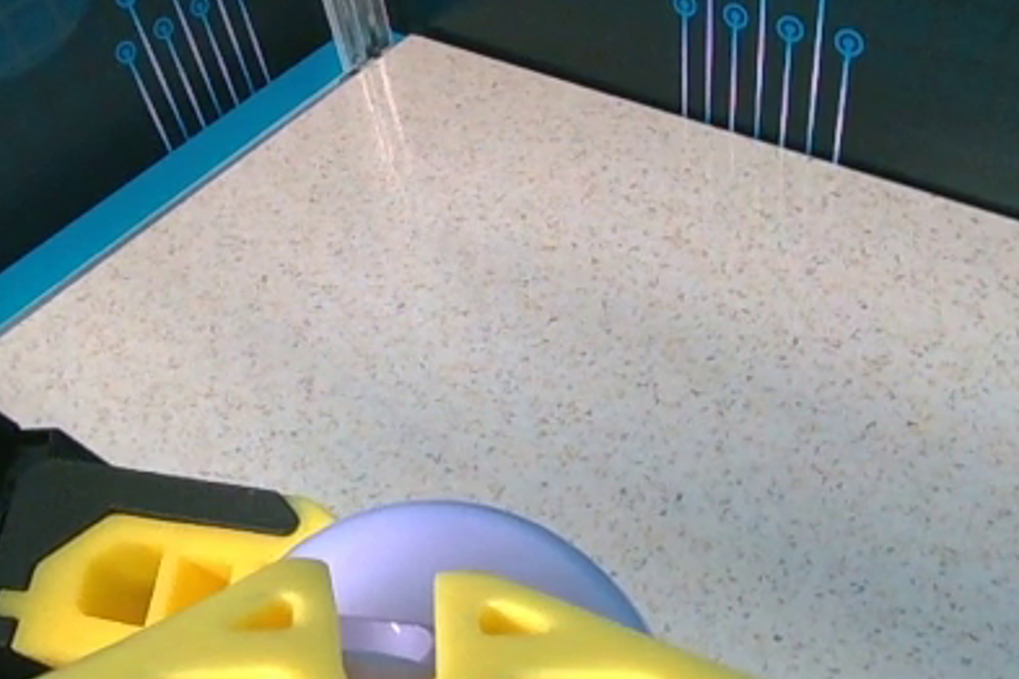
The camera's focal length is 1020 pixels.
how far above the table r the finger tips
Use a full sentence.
To bring its tips level with the table, the hand must descend 356 mm.
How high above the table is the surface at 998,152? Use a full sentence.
Relative to the table, the height of the surface at 998,152 is 37 mm.
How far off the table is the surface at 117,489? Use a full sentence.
Measured up from the table, the surface at 117,489 is at 336 mm.
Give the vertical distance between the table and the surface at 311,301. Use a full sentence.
Relative to the table, the height of the surface at 311,301 is 0 mm.
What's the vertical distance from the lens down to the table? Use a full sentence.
The lens's height over the table is 441 mm.
